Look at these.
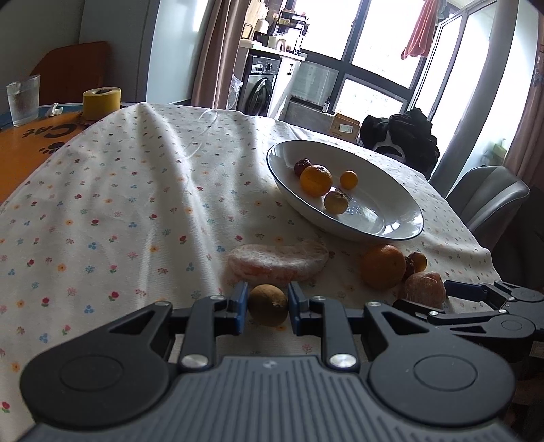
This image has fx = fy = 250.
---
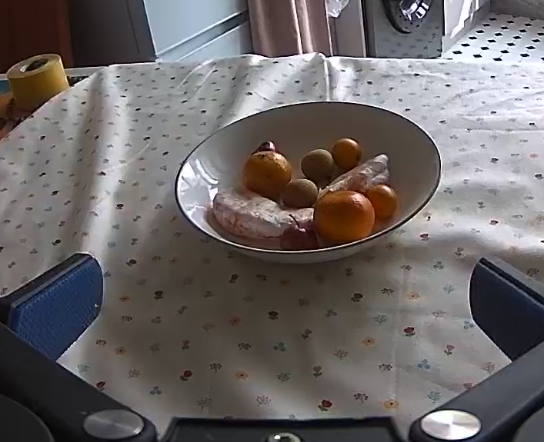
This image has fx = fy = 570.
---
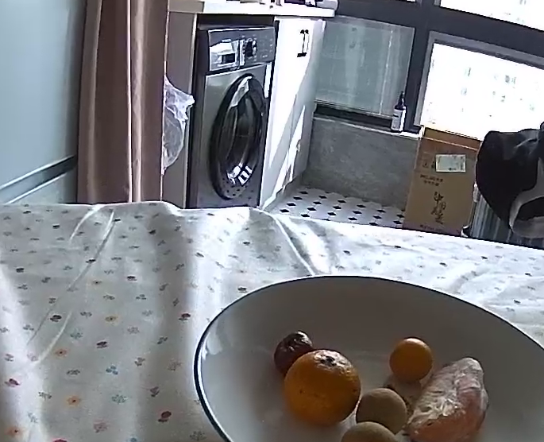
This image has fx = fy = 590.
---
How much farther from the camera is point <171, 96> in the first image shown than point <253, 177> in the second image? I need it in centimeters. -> 48.1 centimetres
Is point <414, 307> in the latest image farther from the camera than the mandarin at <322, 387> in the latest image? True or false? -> true
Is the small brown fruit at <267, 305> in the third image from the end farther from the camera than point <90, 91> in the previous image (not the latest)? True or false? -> false
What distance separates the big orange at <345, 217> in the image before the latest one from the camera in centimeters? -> 38.6 centimetres
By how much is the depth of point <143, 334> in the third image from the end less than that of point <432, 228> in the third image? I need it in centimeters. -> 242.9 centimetres
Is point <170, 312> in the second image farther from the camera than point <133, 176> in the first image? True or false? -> true
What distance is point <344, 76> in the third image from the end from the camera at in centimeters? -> 232.1 centimetres
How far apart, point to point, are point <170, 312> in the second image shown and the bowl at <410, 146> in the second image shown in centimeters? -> 23.0 centimetres
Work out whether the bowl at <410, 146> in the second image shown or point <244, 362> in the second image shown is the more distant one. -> the bowl at <410, 146> in the second image shown
